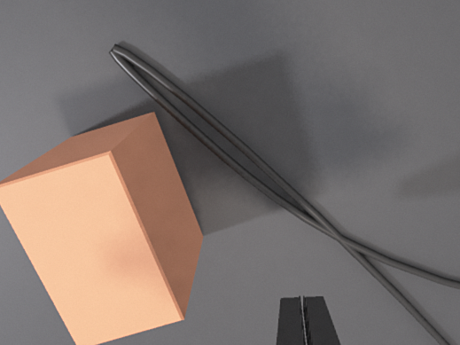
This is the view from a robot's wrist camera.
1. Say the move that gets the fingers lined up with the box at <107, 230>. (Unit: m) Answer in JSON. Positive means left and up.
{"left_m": 0.067, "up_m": 0.035}
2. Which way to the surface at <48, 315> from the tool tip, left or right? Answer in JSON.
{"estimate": "left"}
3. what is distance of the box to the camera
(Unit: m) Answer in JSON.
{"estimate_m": 0.132}
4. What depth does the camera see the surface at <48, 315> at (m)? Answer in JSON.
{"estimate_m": 0.209}
